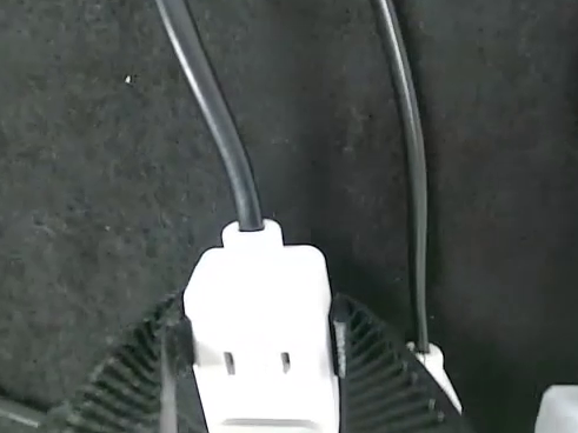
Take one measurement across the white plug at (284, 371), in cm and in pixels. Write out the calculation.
Real size ≈ 2.9 cm
Edges: (197, 381), (332, 367)
Size in the image = √((332 - 197)² + (381 - 367)²) = 136 px
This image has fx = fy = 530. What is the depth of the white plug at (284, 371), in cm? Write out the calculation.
Depth = focal length × real size / size in the image = 530 × 2.9 / 136 = 11.3 cm
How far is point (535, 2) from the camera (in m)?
0.12
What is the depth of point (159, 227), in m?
0.13
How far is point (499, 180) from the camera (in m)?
0.13
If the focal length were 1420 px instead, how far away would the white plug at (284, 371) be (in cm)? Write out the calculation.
Depth = focal length × real size / size in the image = 1420 × 2.9 / 136 = 30.3 cm
